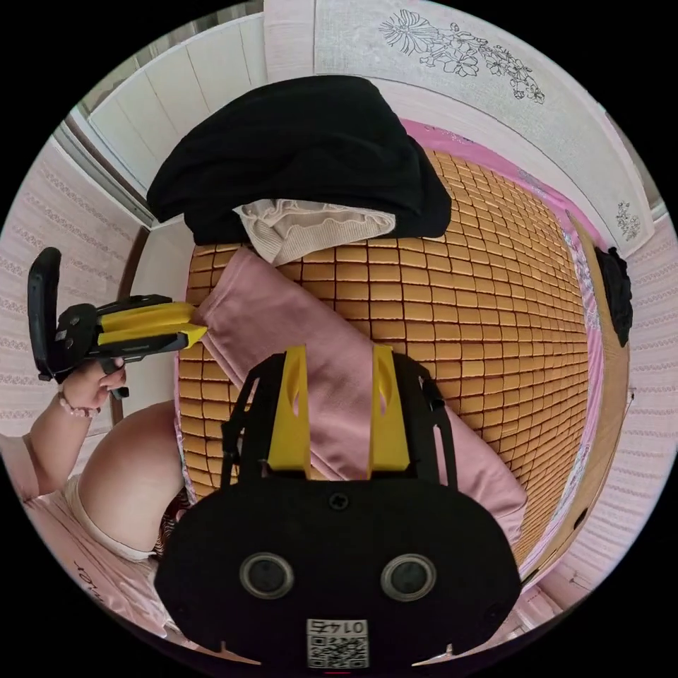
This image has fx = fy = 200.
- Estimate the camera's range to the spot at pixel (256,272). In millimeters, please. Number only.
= 214
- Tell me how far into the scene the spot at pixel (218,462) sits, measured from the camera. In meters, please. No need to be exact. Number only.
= 0.20
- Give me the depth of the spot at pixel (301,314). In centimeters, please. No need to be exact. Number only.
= 21
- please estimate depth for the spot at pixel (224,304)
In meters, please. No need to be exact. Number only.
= 0.22
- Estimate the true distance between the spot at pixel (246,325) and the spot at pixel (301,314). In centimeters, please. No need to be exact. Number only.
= 7
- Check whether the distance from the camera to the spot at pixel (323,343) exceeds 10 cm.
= yep
